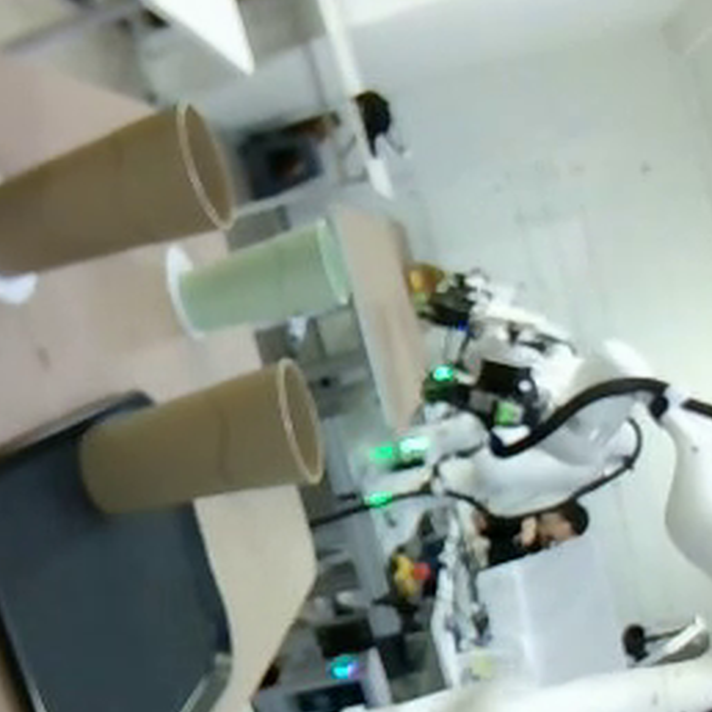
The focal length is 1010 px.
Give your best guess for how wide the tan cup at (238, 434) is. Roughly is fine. ~7 centimeters
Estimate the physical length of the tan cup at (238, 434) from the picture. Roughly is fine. ~17 centimeters
